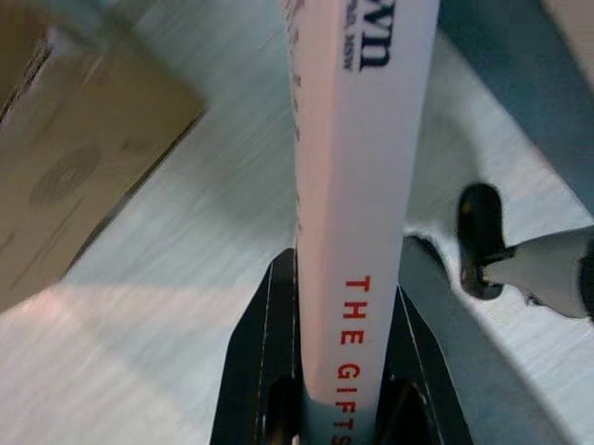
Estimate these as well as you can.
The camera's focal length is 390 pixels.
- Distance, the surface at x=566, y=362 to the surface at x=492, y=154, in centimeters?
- 37.1 cm.
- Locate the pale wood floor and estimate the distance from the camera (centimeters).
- x=136, y=306, 63.7 cm
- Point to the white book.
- x=357, y=164
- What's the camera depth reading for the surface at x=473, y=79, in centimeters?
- 58.7 cm.
